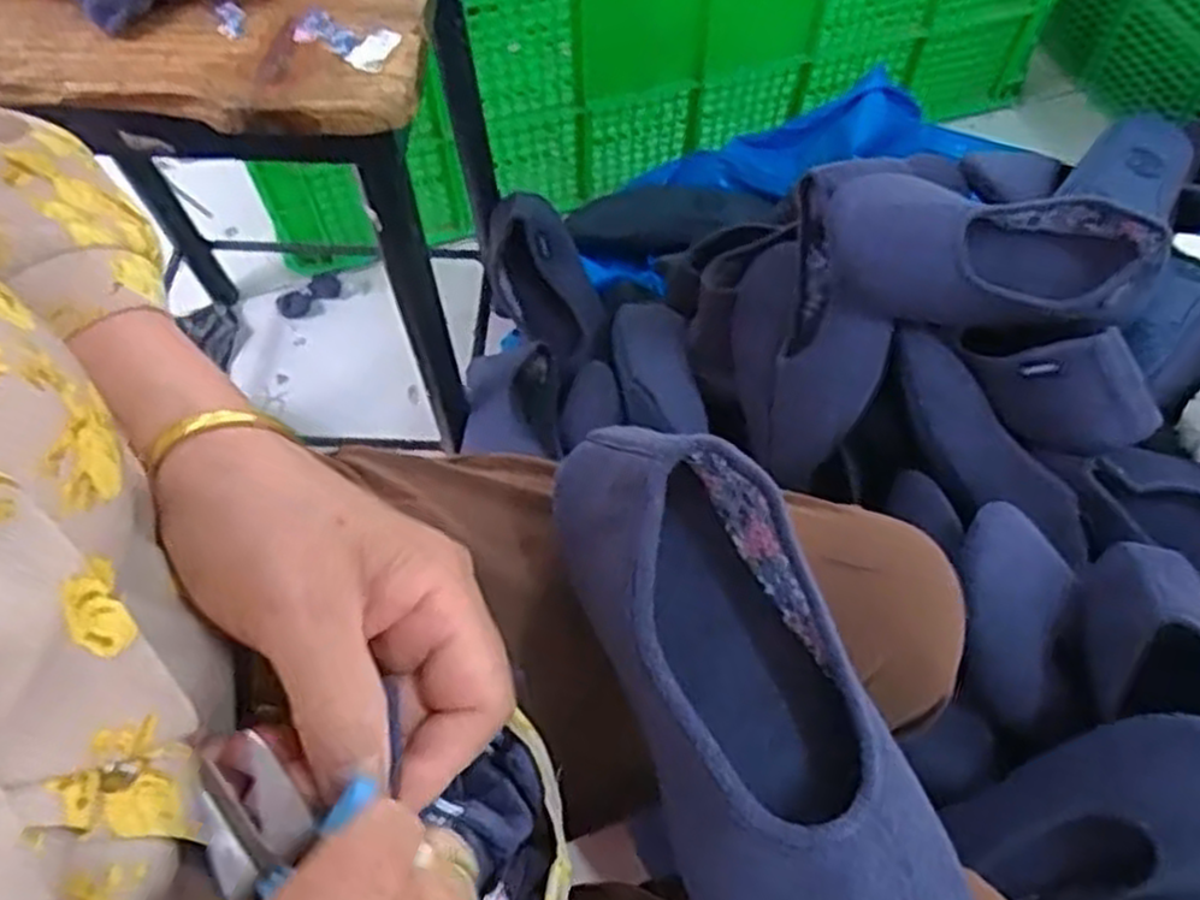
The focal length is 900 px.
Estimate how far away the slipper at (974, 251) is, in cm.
63.9
